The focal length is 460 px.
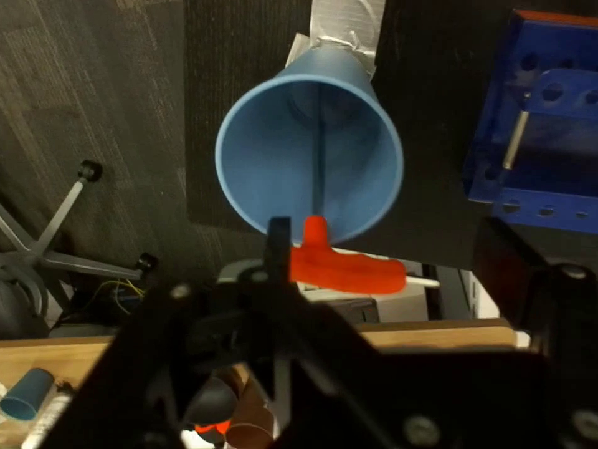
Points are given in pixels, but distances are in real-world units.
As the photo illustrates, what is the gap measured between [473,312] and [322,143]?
1.005 metres

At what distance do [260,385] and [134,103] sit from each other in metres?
1.356

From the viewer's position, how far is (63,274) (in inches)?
68.69

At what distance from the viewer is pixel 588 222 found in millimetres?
270

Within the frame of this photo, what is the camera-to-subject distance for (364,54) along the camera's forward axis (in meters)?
0.309

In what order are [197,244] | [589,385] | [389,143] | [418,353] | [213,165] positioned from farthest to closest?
[197,244]
[213,165]
[389,143]
[418,353]
[589,385]

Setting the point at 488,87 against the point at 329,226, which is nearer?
the point at 329,226

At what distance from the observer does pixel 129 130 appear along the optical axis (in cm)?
137.9

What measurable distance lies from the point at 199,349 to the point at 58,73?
1.449 m

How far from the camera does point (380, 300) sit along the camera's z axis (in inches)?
52.73

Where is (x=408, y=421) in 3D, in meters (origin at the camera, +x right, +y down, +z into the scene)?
(0.016, 0.029, 0.067)

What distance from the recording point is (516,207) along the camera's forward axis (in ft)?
0.903

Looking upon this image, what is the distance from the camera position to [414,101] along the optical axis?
0.325m

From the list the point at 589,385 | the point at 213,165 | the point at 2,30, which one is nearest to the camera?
the point at 589,385

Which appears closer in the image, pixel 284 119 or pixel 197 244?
pixel 284 119

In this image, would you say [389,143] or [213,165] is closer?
[389,143]

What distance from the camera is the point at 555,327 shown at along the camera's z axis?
0.297 feet

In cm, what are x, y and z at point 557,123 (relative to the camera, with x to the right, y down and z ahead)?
(17.1, -6.7, 29.7)

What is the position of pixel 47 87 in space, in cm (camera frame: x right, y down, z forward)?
(-72.8, -39.6, 135.2)

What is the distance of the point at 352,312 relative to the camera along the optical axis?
132.4 centimetres

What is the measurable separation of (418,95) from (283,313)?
10.48 inches

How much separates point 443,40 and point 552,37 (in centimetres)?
7.5

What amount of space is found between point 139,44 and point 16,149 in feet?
1.917
